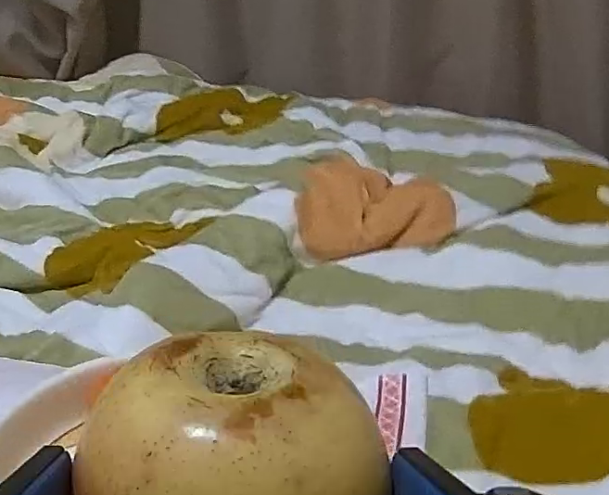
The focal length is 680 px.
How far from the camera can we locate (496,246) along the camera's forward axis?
876 mm

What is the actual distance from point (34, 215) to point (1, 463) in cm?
64.6

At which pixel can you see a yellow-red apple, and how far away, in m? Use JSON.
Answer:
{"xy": [229, 479], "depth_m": 0.108}

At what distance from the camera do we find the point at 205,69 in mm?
1478

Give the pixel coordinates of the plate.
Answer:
(14, 442)

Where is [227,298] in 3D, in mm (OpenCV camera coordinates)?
(-85, 57, 763)

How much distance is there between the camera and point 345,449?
118 mm

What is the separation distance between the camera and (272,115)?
4.009ft

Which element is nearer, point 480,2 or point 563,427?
point 563,427

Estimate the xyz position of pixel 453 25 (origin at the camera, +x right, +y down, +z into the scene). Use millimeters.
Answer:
(308, -449, 1333)

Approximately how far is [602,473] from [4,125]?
1.072m

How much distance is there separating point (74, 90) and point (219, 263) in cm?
69.3

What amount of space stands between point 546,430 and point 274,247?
421 millimetres

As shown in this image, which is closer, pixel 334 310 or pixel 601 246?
pixel 334 310

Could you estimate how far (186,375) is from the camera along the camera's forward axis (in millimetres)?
123

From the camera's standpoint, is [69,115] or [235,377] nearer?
[235,377]

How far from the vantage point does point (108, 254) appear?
82.7 centimetres

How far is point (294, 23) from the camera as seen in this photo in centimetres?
140.0

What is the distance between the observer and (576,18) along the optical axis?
1269 millimetres
